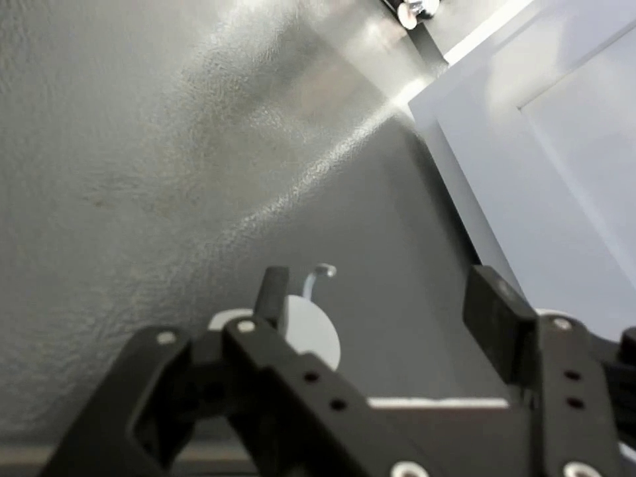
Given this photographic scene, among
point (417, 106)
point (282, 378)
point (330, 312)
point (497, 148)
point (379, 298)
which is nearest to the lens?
point (282, 378)

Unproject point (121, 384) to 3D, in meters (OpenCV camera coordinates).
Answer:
(-0.040, 0.030, 0.097)

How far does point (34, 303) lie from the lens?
4.55 inches

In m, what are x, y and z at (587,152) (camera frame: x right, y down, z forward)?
(0.179, -0.057, 0.337)

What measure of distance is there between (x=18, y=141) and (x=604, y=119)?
1.124ft

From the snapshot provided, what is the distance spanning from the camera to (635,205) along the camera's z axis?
1.016ft

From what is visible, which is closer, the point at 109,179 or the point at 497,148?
the point at 109,179

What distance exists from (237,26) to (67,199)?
20.4 centimetres

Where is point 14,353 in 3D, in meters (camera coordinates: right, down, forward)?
(-0.069, 0.026, 0.107)

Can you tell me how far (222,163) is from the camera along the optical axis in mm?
206

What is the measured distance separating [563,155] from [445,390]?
19.9cm

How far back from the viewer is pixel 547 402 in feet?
0.296

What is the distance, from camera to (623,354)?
0.405 ft

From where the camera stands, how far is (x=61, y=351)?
0.114m

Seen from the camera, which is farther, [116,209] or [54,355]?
[116,209]

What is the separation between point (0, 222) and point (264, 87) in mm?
190

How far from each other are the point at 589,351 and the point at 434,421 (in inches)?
1.74

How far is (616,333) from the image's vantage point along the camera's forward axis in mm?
302

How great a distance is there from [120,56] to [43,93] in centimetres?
5.0

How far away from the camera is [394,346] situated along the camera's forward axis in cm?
22.8

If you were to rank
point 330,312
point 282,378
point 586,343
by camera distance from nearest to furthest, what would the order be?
point 282,378 → point 586,343 → point 330,312

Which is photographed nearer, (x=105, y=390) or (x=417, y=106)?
(x=105, y=390)

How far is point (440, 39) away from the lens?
0.888 m
